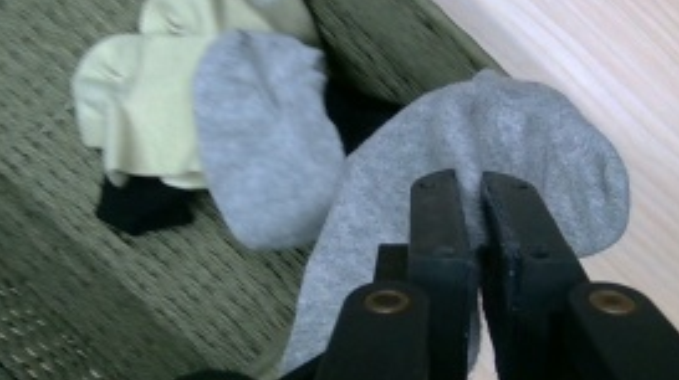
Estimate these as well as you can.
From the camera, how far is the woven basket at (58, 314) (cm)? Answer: 31.9 centimetres
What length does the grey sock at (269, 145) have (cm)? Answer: 11.5 centimetres
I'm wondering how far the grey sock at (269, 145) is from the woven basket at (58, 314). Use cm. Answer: 17.7 centimetres
